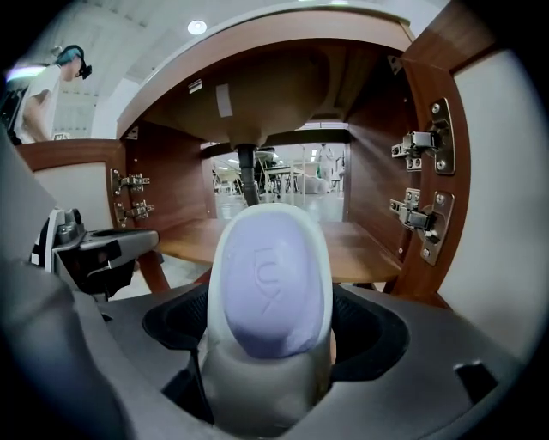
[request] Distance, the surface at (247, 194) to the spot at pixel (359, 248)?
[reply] 10.5 in
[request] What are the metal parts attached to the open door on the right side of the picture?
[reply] Cabinet door hinges
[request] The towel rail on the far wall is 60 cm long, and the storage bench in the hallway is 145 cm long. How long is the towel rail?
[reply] The towel rail is 60 cm long.
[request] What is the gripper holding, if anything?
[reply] A purple bar of soap in a white holder
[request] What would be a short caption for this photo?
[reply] Gripper in front of an open under-sink cabinet
